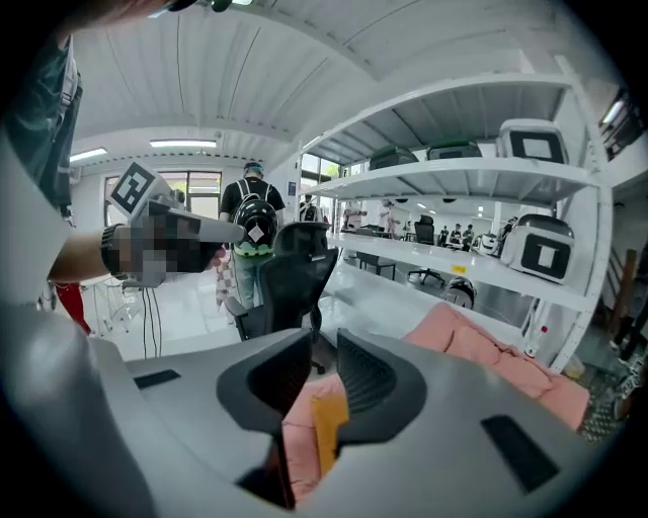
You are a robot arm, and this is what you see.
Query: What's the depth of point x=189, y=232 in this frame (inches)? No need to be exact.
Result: Approximately 6 inches.
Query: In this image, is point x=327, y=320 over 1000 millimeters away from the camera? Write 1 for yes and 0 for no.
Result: 1
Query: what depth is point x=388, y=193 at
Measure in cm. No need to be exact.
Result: Approximately 127 centimeters.
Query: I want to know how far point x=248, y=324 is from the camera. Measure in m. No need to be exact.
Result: Approximately 0.97 meters.
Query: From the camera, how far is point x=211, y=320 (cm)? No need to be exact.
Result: Approximately 157 centimeters.
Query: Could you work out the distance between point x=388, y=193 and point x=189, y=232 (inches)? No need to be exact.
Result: Approximately 57 inches.
